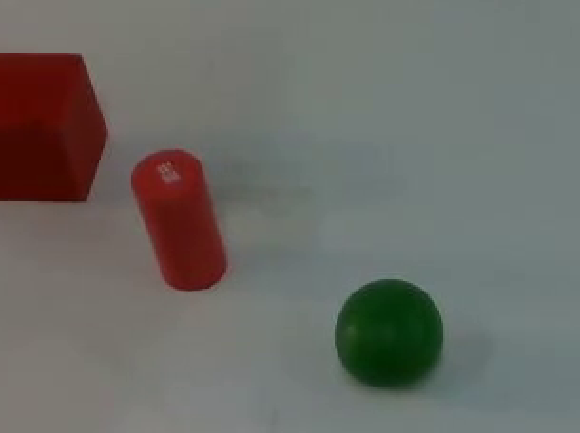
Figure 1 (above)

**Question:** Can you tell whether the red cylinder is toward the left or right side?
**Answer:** Left

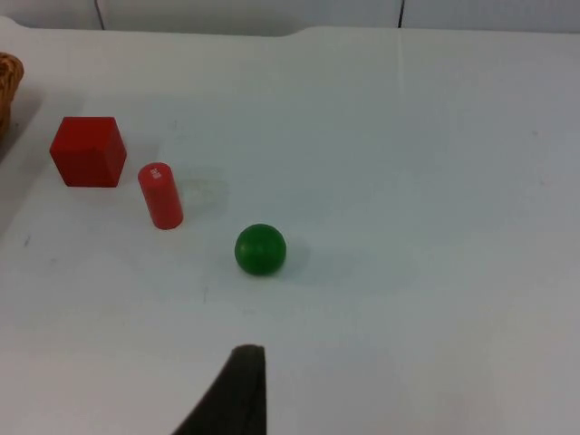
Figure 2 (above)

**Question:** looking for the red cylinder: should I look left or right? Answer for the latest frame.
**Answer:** Left

